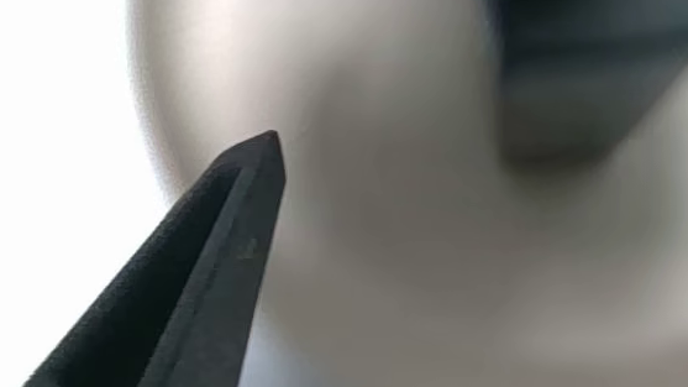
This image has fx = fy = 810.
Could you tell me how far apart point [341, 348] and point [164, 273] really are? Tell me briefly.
The real-world distance between point [341, 348] and point [164, 273] is approximately 0.108 m.
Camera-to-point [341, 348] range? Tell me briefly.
Measured from the camera, point [341, 348] is 0.206 m away.
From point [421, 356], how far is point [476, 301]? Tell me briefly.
Between point [421, 356] and point [476, 301], the distance is 0.021 m.
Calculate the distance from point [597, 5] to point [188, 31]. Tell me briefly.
A string stretched from point [597, 5] to point [188, 31] would measure 0.125 m.
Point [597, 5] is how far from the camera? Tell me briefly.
The camera is separated from point [597, 5] by 0.142 m.
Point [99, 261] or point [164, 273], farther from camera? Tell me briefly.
Between point [99, 261] and point [164, 273], the object deeper in the scene is point [99, 261].
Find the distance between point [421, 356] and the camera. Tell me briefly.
Point [421, 356] appears at a camera distance of 0.206 m.
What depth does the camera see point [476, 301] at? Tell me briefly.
Relative to the camera, point [476, 301] sits at a depth of 0.211 m.
